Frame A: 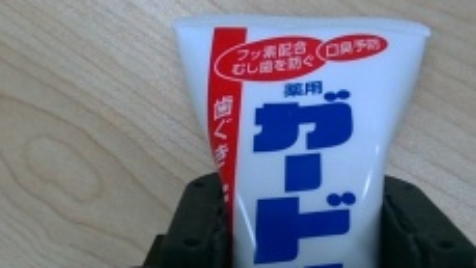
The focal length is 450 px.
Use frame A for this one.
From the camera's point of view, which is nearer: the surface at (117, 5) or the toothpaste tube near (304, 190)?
the toothpaste tube near (304, 190)
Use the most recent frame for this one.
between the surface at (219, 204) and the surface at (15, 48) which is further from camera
the surface at (15, 48)
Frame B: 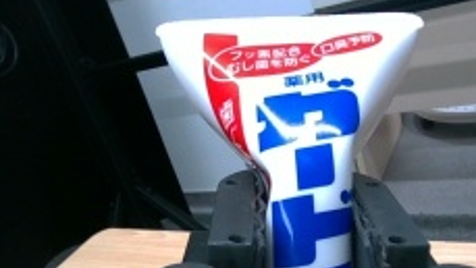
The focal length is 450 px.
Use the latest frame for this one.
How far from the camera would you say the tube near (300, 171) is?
roughly 8.5cm
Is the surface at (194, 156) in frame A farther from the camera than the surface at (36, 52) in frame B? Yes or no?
no
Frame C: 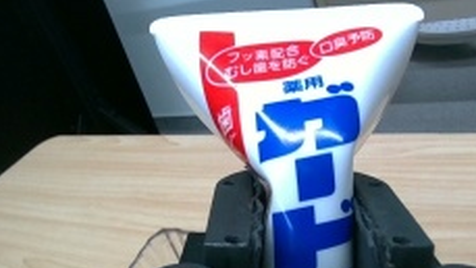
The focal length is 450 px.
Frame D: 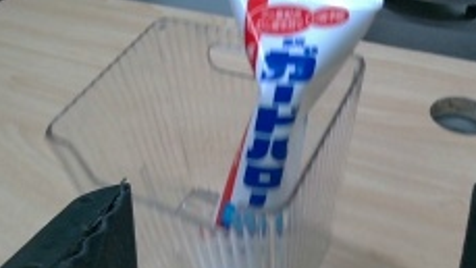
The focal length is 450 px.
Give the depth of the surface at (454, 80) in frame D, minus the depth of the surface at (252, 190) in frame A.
30.0cm
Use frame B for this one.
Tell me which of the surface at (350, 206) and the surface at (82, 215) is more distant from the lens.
the surface at (82, 215)
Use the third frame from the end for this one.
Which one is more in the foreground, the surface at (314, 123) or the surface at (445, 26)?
the surface at (314, 123)
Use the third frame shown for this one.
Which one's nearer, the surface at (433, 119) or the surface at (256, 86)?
the surface at (256, 86)
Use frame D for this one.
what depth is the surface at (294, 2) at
roughly 18.1cm
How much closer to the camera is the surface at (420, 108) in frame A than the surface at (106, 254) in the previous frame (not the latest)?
22.9cm
